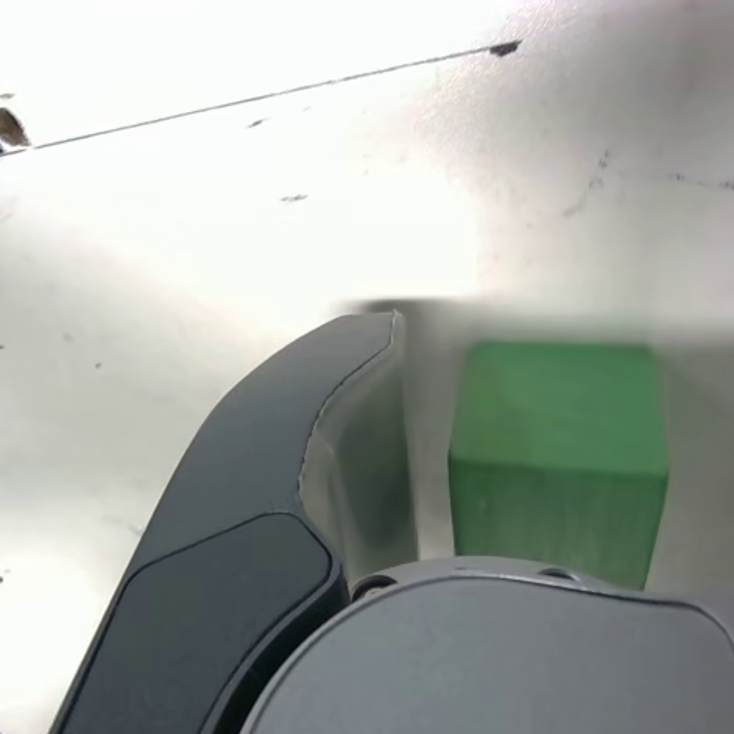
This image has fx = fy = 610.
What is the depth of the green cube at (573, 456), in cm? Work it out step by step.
Real size ≈ 3.9 cm
Edges: (452, 436), (667, 472)
Size in the image = √((667 - 452)² + (472 - 436)²) = 218 px
Distance from the camera = focal length · real size / size in the image = 610 · 3.9 / 218 = 10.9 cm
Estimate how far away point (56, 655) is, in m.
0.324
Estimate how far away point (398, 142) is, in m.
0.120
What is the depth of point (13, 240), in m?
0.156
